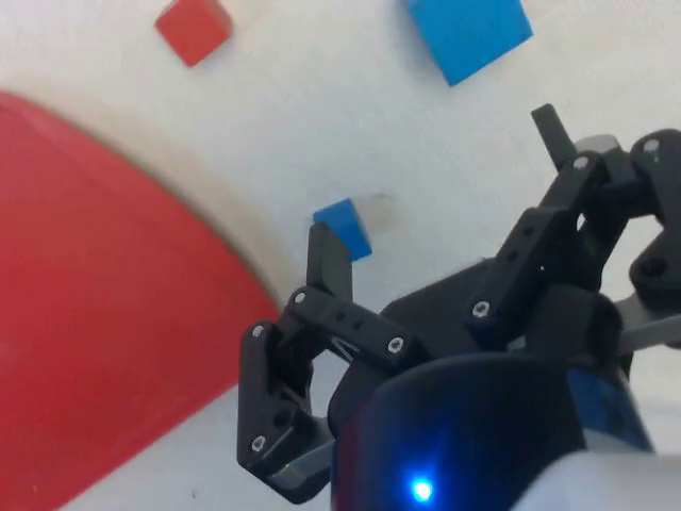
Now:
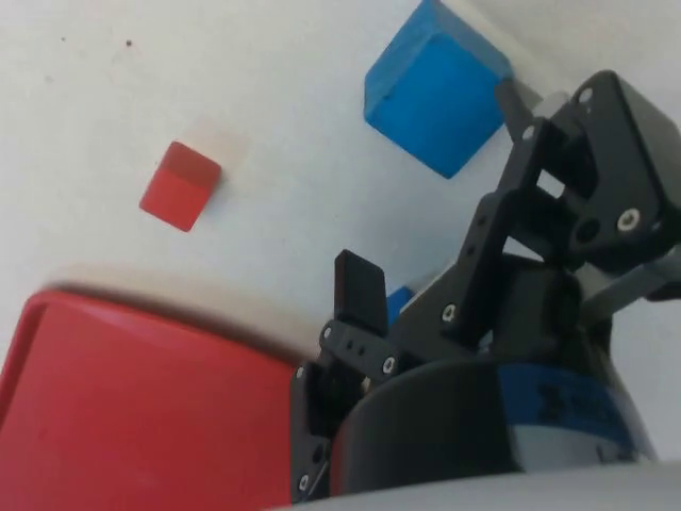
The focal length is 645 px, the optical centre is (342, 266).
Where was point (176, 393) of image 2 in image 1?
[84, 253]
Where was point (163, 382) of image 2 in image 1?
[75, 237]
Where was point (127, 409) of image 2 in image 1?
[21, 259]
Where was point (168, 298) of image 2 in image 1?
[121, 144]
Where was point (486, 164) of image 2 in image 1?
[459, 98]
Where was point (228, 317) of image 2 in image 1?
[174, 182]
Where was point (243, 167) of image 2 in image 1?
[253, 29]
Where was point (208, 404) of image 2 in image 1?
[114, 273]
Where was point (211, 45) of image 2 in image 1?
out of view
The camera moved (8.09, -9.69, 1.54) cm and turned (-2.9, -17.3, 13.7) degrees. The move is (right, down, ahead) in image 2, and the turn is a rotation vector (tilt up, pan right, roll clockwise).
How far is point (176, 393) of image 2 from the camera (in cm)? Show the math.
Match in image 1: (84, 253)
Lens distortion: small
Corrected for the turn = (84, 253) rotated by (2.9, 17.3, -13.7) degrees = (290, 257)
Shift in y = 257 - 393 = -136 px
Pixels from centre = 257 - 266 = -9 px
Depth = (focal length * move down - pixels from centre * move ahead) / shift = (645 * (-9.69) - (-9) * 1.54) / (-136) = (-6250.05 - (-13.86)) / (-136) = -6236.19 / (-136) = 45.9 cm
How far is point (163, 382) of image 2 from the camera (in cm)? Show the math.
Match in image 1: (75, 237)
Lens distortion: small
Corrected for the turn = (75, 237) rotated by (2.9, 17.3, -13.7) degrees = (279, 245)
Shift in y = 245 - 382 = -137 px
Pixels from centre = 245 - 266 = -21 px
Depth = (focal length * move down - pixels from centre * move ahead) / shift = (645 * (-9.69) - (-21) * 1.54) / (-137) = (-6250.05 - (-32.34)) / (-137) = -6217.71 / (-137) = 45.4 cm
